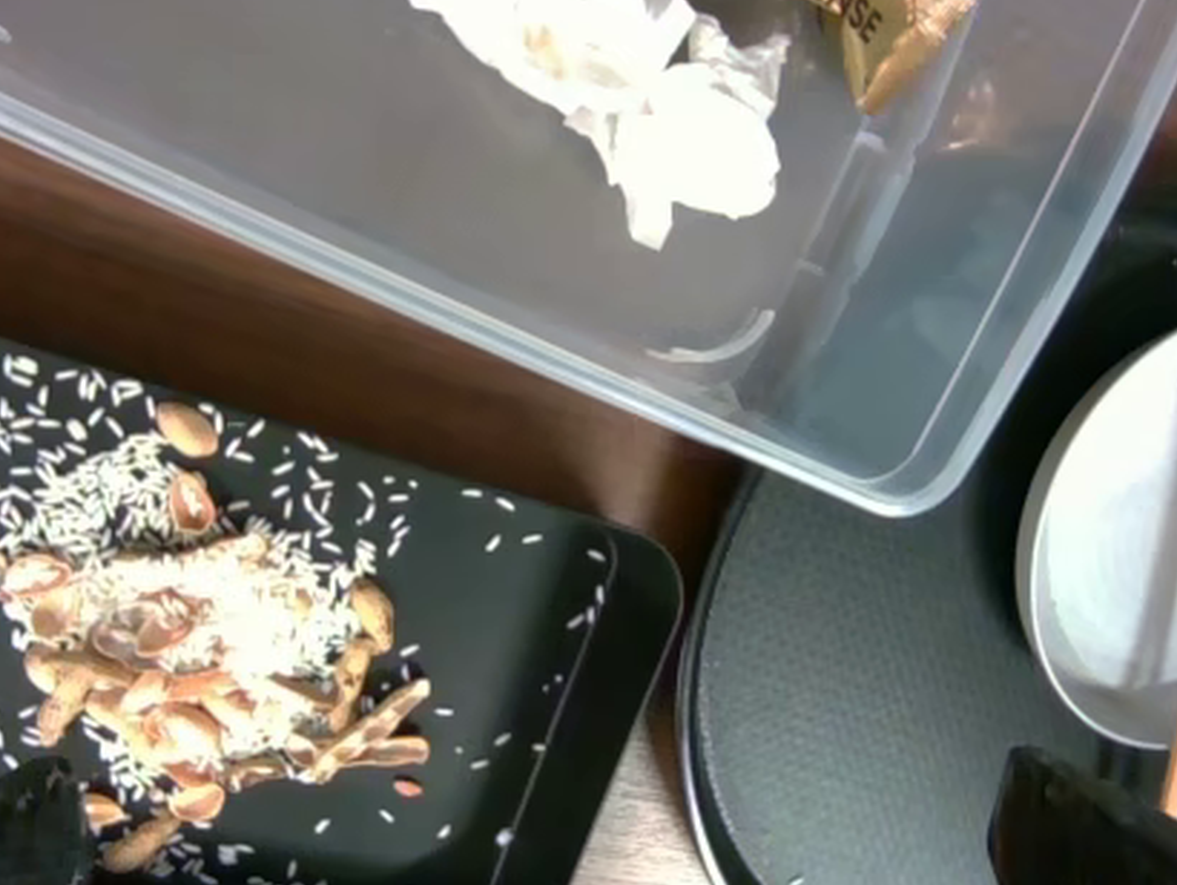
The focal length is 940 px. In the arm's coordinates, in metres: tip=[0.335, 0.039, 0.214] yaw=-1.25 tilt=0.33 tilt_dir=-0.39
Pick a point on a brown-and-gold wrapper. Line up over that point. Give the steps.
Brown-and-gold wrapper: pixel (899, 7)
Where the gripper would land: (397, 434)
Offset right in the picture ~ 0.151 m
Offset up in the picture ~ 0.134 m
Picture right, in the arm's axes = (cos(yaw), sin(yaw)) = (cos(-1.25), sin(-1.25)) = (0.315, -0.949)
Picture up, in the arm's axes = (-sin(yaw), cos(yaw)) = (0.949, 0.315)
Move = offset right * picture right + offset up * picture up = 0.151 * (0.315, -0.949) + 0.134 * (0.949, 0.315) = (0.175, -0.101) m
Goal = tip + move = (0.335, 0.039) + (0.175, -0.101) = (0.510, -0.062) m
Distance to move = sqrt(0.175**2 + (-0.101)**2) = 0.202 m
Lined up already (within 0.02 m)? 0.202 >= 0.02, so no
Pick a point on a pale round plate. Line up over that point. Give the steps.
Pale round plate: pixel (1103, 533)
Where the gripper would land: (397, 434)
Offset right in the picture ~ 0.284 m
Offset up in the picture ~ -0.047 m
Picture right, in the arm's axes = (cos(yaw), sin(yaw)) = (cos(-1.25), sin(-1.25)) = (0.315, -0.949)
Picture up, in the arm's axes = (-sin(yaw), cos(yaw)) = (0.949, 0.315)
Move = offset right * picture right + offset up * picture up = 0.284 * (0.315, -0.949) + (-0.047) * (0.949, 0.315) = (0.045, -0.284) m
Goal = tip + move = (0.335, 0.039) + (0.045, -0.284) = (0.380, -0.245) m
Distance to move = sqrt(0.045**2 + (-0.284)**2) = 0.288 m
Lined up already (within 0.02 m)? 0.288 >= 0.02, so no
